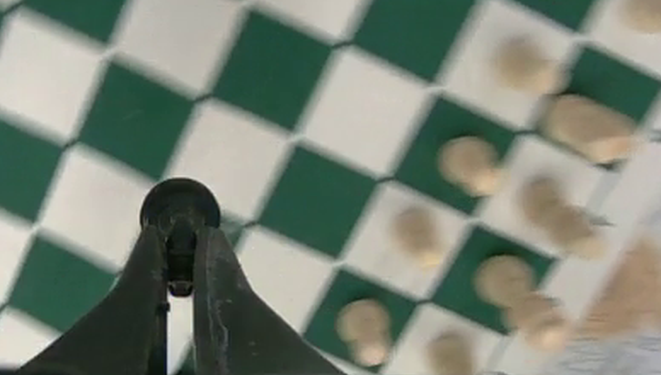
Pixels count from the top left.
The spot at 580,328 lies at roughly 31.2 centimeters from the camera.
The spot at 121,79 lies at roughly 25.3 centimeters from the camera.
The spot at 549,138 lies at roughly 28.3 centimeters from the camera.
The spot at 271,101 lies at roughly 26.4 centimeters from the camera.
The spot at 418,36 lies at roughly 26.4 centimeters from the camera.
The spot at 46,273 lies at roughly 27.2 centimeters from the camera.
